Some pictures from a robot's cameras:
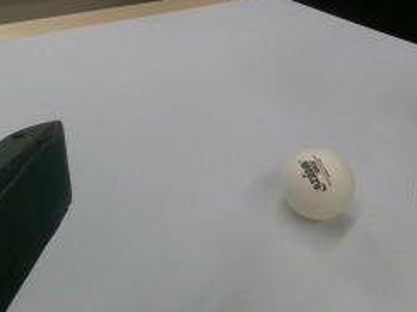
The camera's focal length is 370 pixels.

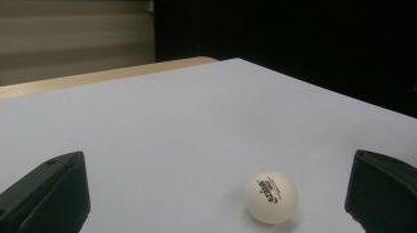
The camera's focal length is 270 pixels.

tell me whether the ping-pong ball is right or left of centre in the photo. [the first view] right
